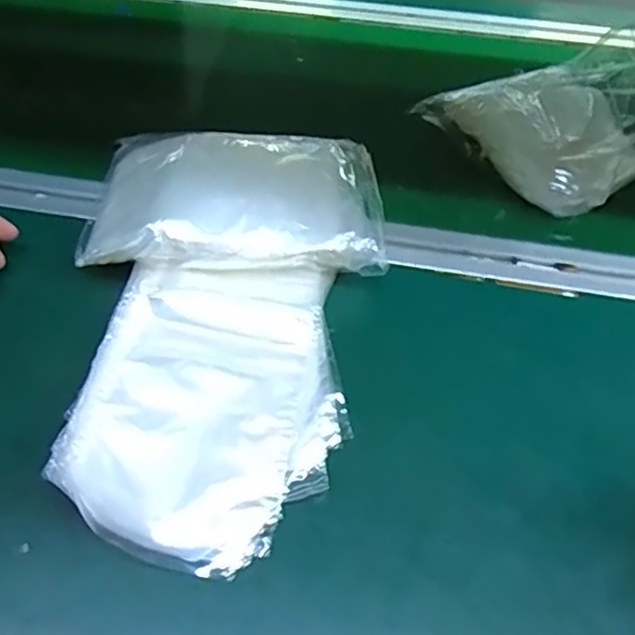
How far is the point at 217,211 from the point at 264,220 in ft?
0.10

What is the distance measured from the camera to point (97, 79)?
0.73m

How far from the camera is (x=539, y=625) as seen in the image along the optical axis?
0.33 metres

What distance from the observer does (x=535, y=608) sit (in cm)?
33.3

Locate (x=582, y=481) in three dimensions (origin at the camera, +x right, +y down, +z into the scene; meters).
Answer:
(0.142, 0.087, 0.365)

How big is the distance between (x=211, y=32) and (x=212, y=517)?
0.62 meters

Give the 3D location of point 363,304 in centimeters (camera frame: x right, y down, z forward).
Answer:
(3.0, -0.9, 42.6)

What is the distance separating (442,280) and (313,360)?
0.390 ft

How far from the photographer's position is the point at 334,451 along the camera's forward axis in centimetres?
36.1

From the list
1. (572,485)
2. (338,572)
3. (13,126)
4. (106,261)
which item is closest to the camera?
(338,572)

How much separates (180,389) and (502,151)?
1.039ft

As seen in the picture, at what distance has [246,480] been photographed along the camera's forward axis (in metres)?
0.34

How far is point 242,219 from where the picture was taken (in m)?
0.41

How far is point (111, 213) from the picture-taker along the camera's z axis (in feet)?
1.43

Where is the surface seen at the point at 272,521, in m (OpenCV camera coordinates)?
(-0.023, 0.102, 0.332)

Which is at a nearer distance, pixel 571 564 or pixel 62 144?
pixel 571 564

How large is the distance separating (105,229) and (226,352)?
12.4 centimetres

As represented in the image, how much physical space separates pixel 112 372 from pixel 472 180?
336mm

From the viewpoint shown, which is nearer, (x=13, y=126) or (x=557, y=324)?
(x=557, y=324)

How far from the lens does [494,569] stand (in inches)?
13.31

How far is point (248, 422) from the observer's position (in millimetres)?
358

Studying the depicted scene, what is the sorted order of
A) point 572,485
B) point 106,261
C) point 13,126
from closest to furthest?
point 572,485 → point 106,261 → point 13,126

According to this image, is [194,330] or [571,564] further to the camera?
[194,330]
